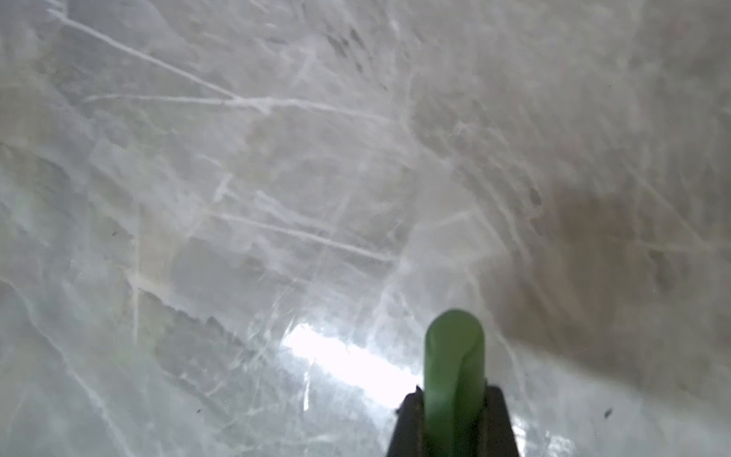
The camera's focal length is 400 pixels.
1. Farther one, the spot at (609, 280) or the spot at (388, 212)?
The spot at (388, 212)
2. Of the spot at (400, 251) and the spot at (95, 50), which is a longer way from the camera?
The spot at (95, 50)
3. For this image, is the spot at (74, 99) less than 0.31 meters away from the camera?
Yes
4. What is the depth value of the spot at (76, 119)?
Roughly 0.168 meters
5. How distant is the spot at (400, 251) from the spot at (95, 50)?
Roughly 0.130 meters
6. Along the viewing direction, how far away is the spot at (416, 262)?
Roughly 0.122 meters
7. Distance between the spot at (388, 212) and the spot at (609, 280) please
Roughly 0.064 meters
